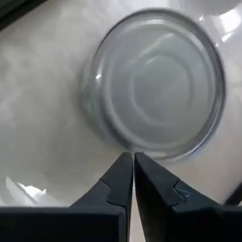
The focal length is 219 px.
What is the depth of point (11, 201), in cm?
12.9
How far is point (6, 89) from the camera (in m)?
0.127
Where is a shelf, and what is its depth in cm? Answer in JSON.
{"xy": [51, 114], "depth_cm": 13.5}
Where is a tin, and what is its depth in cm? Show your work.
Pixel: (155, 83)
Edge pixels: (126, 148), (190, 20)
Size in pixels = sqrt((190 - 126)^2 + (148 - 20)^2) = 143 px
True size: about 10.0 cm
Distance = focal length * true size / size in pixels = 219 * 10.0 / 143 = 15.3 cm
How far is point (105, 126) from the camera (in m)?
0.142
